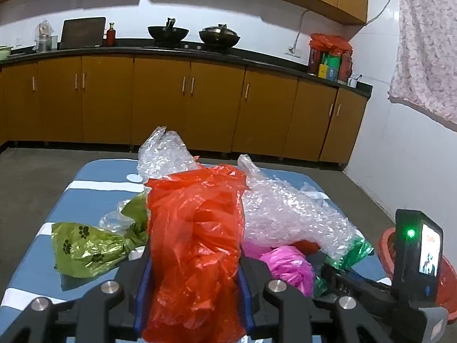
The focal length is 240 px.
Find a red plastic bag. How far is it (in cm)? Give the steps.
Location: (196, 224)
Edges: (152, 259), (238, 261)
Span in pixels = sqrt((238 - 152)^2 + (261 - 259)^2) = 86 px
Actual span: about 3.6 cm
Distance from the camera = focal length * actual span / span in pixels = 240 * 3.6 / 86 = 10.0 cm
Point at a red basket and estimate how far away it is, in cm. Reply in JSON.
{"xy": [386, 245], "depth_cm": 34.4}
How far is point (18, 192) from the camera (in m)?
1.158
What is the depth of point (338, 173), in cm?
191.7
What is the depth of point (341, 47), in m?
1.652
